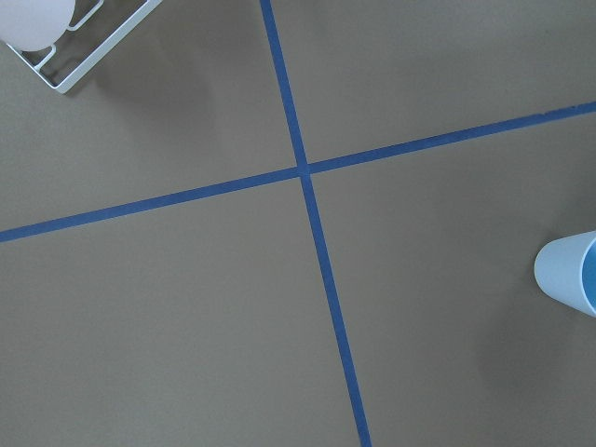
the spot at <467, 291> camera distance: 40.7 cm.
the spot at <195, 184> depth (from camera): 40.5 cm.
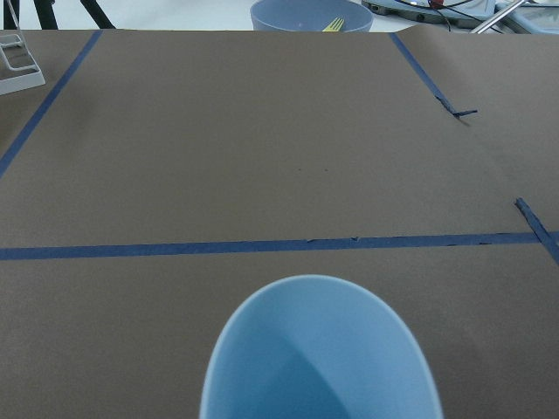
the spot at <371, 397> camera distance: 17.0 cm.
the spot at <93, 108> depth (from camera): 39.1 cm.
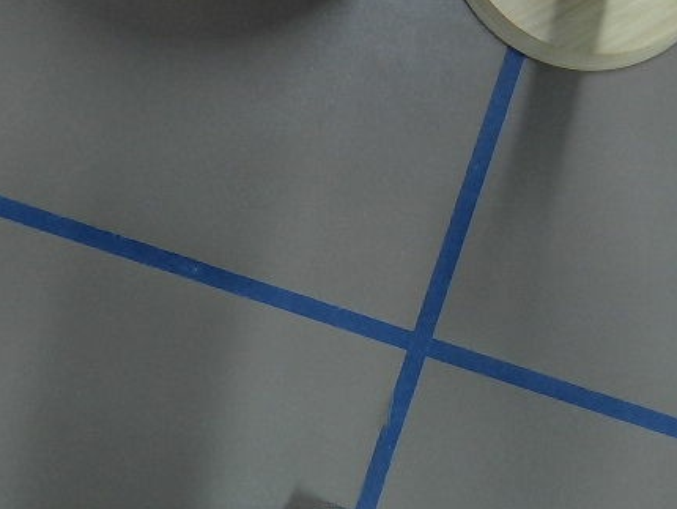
the spot at <2, 248> camera distance: 35.4 cm.
the spot at <205, 235> depth (from camera): 36.1 cm.
